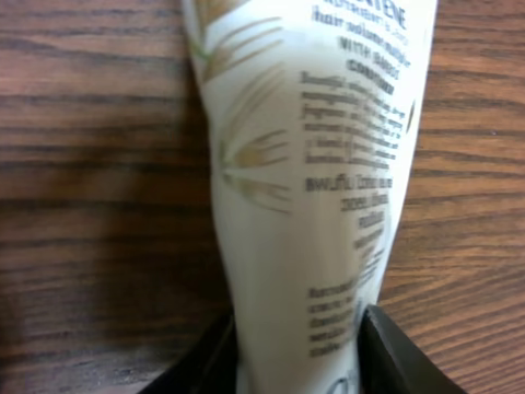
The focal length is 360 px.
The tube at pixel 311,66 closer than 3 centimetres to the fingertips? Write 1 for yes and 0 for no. 0
